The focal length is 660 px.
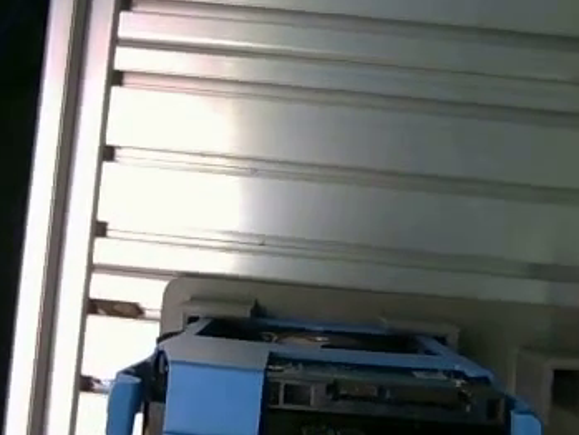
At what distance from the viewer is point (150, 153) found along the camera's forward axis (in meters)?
0.342

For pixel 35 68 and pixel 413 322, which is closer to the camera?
pixel 413 322

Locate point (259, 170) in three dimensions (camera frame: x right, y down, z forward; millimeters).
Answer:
(-15, -25, 341)

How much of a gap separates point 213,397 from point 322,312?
0.519 feet

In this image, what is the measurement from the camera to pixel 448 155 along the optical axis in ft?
1.106

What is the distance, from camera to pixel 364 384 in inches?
7.19

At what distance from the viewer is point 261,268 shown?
337mm

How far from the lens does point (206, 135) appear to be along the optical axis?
1.114 feet

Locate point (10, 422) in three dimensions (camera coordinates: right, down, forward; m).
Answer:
(-0.142, 0.105, 0.335)

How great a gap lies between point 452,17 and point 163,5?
0.151 metres

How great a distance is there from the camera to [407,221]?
13.26 inches

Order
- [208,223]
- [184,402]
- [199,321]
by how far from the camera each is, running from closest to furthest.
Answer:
[184,402], [199,321], [208,223]

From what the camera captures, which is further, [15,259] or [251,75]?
[15,259]

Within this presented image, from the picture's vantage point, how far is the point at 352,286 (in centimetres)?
33.6

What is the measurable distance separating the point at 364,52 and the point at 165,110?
0.108 m

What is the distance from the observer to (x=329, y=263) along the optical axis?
33.7 centimetres

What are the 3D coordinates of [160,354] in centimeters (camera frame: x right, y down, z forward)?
(-3.9, 4.1, 19.6)

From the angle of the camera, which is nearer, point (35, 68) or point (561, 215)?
point (561, 215)

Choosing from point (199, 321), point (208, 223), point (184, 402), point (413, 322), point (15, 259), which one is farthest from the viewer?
point (15, 259)

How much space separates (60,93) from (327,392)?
23.2 centimetres

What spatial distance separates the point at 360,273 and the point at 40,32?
1.030 metres

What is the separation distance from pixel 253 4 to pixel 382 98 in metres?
0.084

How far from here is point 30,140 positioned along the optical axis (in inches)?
45.74
